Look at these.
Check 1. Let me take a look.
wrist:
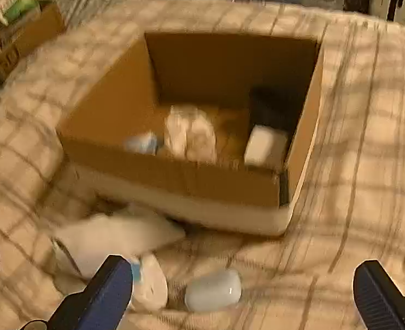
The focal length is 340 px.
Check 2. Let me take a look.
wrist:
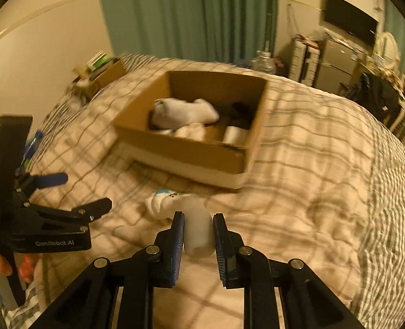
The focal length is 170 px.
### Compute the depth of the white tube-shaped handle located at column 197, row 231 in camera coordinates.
10.7 centimeters

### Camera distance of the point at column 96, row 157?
33.0 centimeters

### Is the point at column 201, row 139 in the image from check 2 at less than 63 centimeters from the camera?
yes

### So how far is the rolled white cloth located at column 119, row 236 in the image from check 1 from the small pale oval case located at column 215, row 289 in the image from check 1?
10.2 centimeters

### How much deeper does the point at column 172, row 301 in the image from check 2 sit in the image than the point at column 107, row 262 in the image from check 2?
7.3 centimeters

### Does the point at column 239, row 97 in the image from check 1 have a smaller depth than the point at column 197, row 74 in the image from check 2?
no

